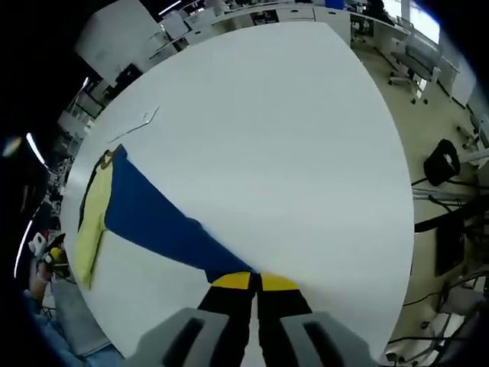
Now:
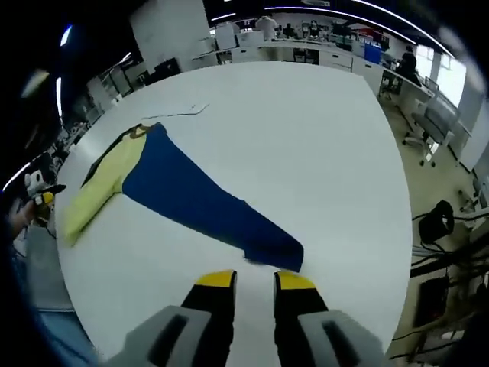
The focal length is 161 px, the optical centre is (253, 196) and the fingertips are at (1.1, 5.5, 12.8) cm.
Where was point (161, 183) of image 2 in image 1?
[132, 214]
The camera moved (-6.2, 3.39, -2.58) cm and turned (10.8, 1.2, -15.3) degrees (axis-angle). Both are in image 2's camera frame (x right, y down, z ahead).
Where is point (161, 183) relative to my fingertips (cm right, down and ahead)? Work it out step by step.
Match in image 1: (132, 214)
Lens distortion: too large to triangulate
Depth ≈ 22.7 cm
Right of the camera ≈ -14.7 cm
Down from the camera ≈ -2.2 cm
Offset = (right, down, depth) - fingertips = (-14.7, -2.2, 22.7) - (1.1, 5.5, 12.8) = (-15.8, -7.7, 9.9) cm
Between the fingers? no
